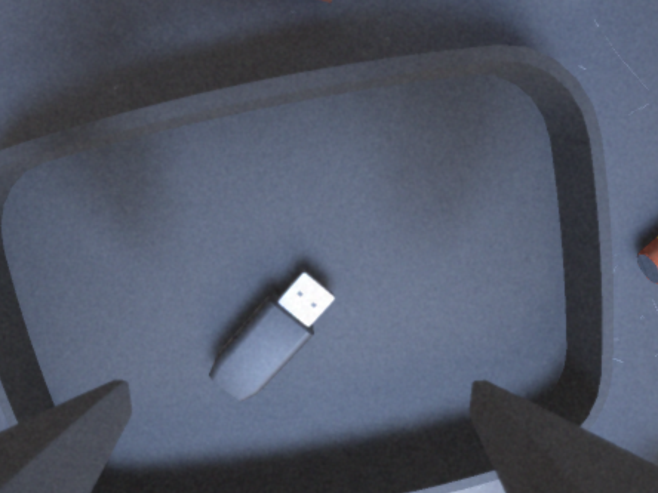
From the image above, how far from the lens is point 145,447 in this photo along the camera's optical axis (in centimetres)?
15.8

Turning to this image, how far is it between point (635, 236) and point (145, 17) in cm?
18.5

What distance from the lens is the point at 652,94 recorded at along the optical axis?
147 millimetres

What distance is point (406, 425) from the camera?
0.530ft

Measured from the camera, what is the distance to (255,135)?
0.141 m

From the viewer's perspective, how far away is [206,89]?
0.140 m

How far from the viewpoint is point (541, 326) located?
157mm

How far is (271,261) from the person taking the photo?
0.485 feet

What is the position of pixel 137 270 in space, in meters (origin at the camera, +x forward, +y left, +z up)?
(0.146, 0.060, -0.008)

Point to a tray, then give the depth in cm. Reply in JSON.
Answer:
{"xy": [257, 199], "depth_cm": 14.4}

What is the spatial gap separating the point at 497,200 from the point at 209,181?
0.089 metres

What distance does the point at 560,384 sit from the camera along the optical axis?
0.525ft

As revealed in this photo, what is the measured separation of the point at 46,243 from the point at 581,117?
169 millimetres

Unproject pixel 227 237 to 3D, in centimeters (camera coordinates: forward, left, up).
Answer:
(14.6, 3.1, 0.3)

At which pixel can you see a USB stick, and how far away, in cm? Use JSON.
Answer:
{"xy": [270, 338], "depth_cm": 14.2}
